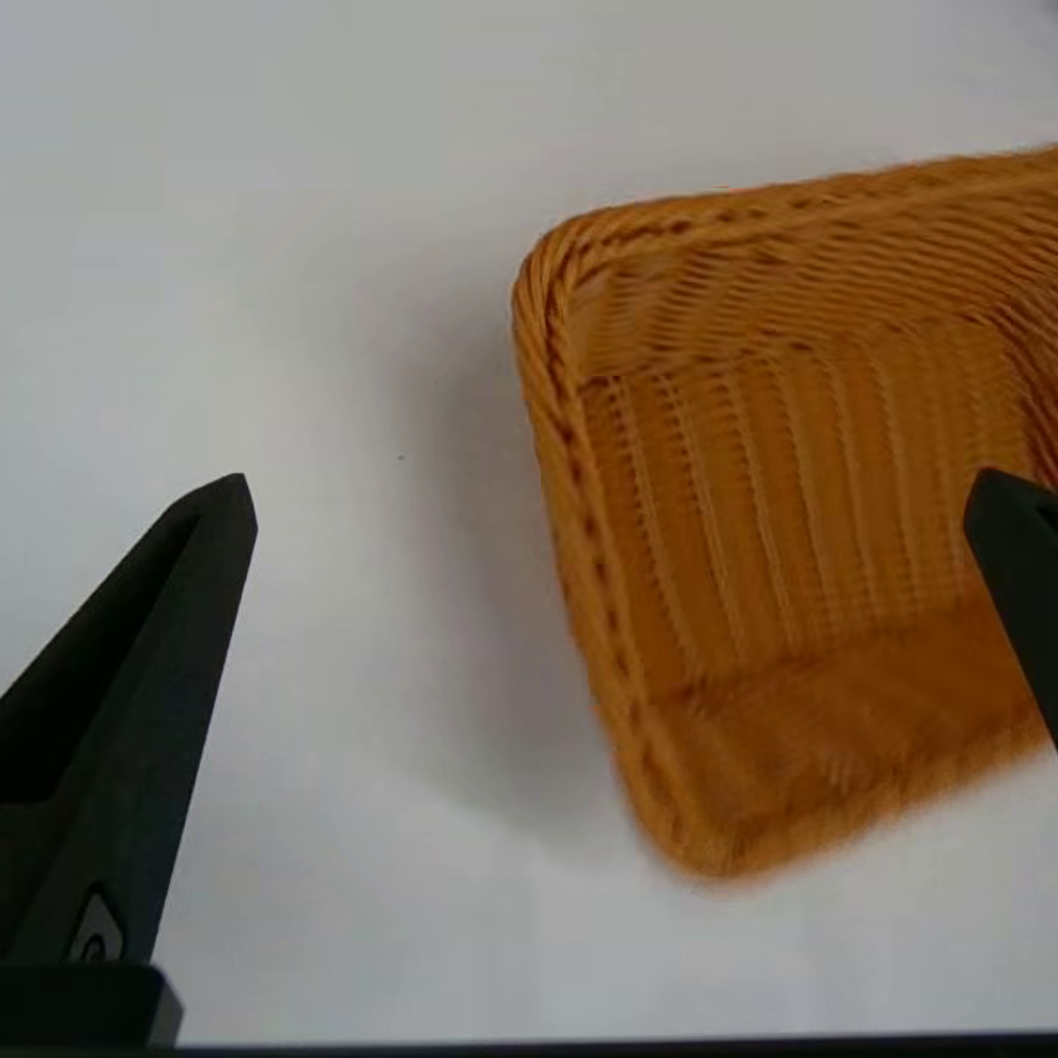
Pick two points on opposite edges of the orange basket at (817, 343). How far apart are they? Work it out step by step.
True size ≈ 19.5 cm
Edge pixels: (839, 176), (979, 772)
Size in the image = √((979 − 839)² + (772 − 176)²) = 612 px
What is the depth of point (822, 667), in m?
0.36
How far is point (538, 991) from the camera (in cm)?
33.3
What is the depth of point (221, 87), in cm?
30.5
